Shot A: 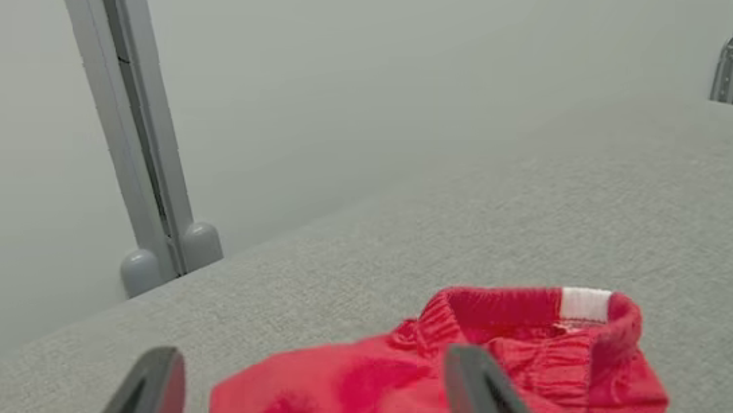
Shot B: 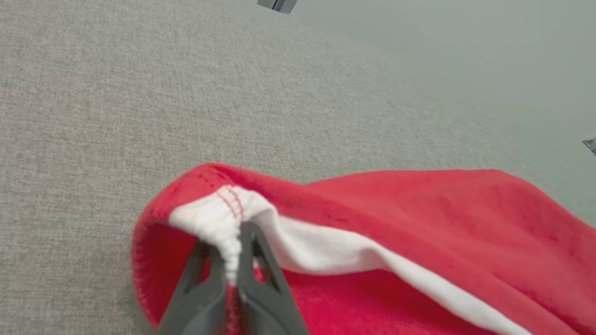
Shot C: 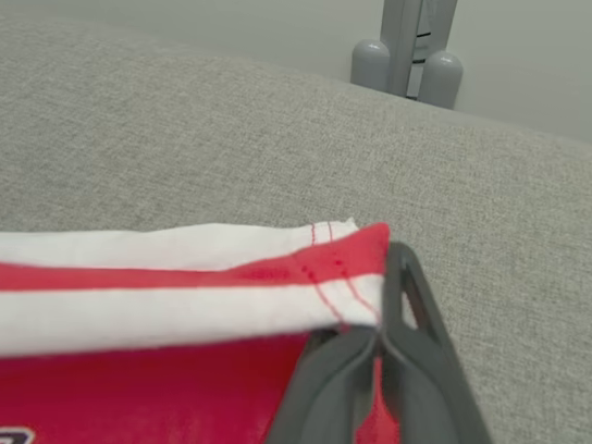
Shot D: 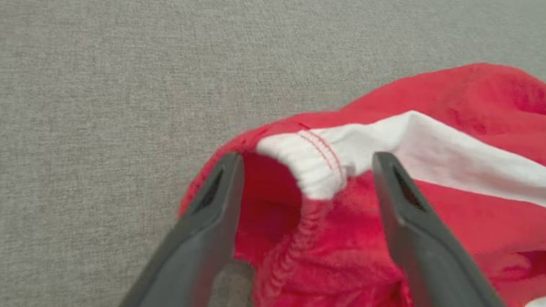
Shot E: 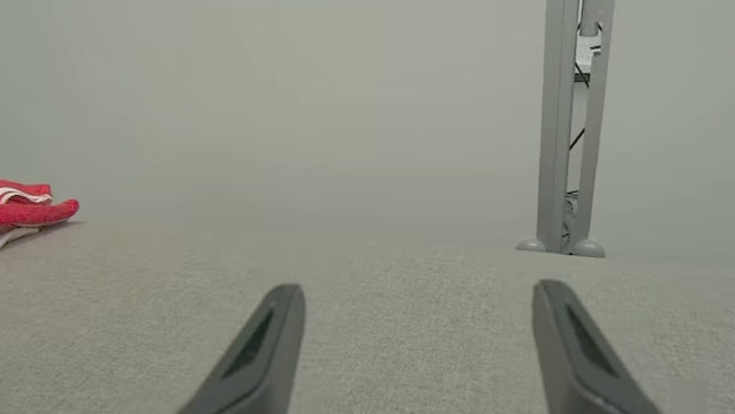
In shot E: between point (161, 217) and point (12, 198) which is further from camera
point (161, 217)

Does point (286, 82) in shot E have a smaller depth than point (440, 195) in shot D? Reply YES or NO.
NO

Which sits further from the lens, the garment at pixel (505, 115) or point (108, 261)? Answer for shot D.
garment at pixel (505, 115)

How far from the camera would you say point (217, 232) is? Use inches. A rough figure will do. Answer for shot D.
3

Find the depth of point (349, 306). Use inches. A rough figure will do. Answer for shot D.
5

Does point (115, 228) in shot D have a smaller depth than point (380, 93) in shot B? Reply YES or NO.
YES

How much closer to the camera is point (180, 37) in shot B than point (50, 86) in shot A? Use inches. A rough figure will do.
12

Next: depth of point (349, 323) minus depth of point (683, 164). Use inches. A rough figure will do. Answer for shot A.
-6

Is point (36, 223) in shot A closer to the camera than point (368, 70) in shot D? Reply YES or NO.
NO

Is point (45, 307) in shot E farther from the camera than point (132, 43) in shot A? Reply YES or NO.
NO

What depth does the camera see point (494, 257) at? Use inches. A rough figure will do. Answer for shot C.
7

